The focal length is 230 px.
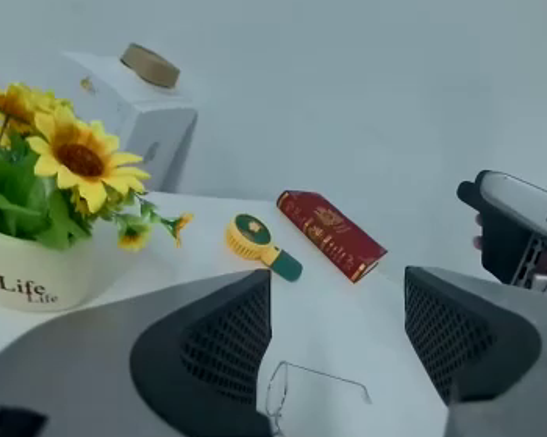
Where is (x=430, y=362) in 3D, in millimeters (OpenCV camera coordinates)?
(55, 61, 77)

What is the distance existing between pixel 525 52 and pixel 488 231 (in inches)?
37.97

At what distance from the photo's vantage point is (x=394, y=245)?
811 mm

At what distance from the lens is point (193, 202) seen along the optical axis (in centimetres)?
45.8

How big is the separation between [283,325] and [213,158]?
0.585 metres

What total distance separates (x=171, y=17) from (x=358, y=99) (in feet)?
2.223

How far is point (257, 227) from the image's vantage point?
0.417 meters

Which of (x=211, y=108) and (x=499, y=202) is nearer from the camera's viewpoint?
(x=499, y=202)

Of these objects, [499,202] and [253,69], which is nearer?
[499,202]

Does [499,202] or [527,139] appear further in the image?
[527,139]

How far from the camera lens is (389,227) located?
2.562 feet

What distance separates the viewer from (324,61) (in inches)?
23.15

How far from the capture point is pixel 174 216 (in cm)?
39.9

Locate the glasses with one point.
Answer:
(278,423)

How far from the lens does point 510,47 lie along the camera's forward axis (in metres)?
0.418

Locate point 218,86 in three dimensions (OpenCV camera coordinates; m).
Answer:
(-0.191, -0.392, 0.670)

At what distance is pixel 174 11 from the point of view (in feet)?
1.925

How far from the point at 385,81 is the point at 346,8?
26.9 cm
